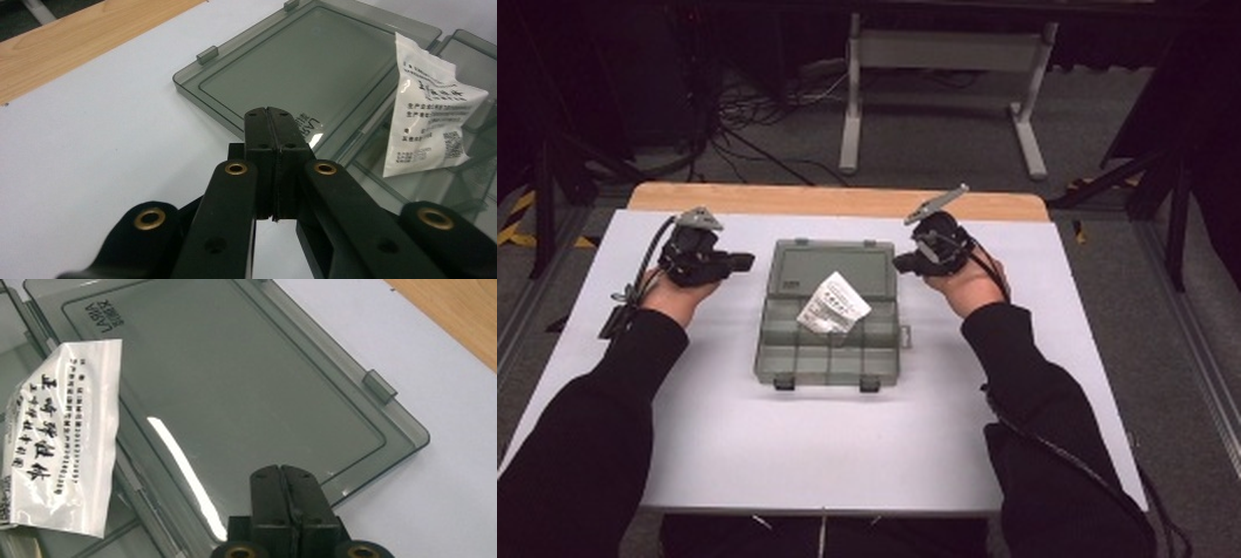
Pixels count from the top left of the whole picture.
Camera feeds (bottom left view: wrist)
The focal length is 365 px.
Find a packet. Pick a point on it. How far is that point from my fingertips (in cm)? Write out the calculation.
Where the fingertips would meet: at (275, 492), depth ≈ 11.2 cm
Packet: at (56, 435), depth ≈ 14.8 cm
Forward = object depth − fingertip depth = 14.8 − 11.2 = 3.6 cm
Right of the fingertips ≈ -8.7 cm
Down from the fingertips ≈ -2.1 cm
Straight-line distance = √(forward² + right² + down²) = √(3.6² + (-8.7)² + (-2.1)²) = 9.6 cm
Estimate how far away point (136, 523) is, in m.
0.177
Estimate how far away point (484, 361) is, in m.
0.243
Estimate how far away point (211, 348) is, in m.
0.223
